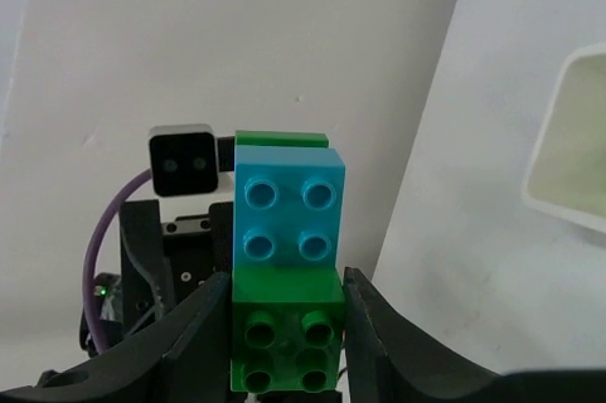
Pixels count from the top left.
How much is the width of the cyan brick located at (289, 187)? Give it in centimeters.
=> 3cm
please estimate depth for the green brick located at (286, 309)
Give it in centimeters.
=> 13cm
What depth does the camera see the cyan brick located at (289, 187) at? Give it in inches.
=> 5in
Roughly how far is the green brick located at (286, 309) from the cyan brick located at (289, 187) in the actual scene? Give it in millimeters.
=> 33mm
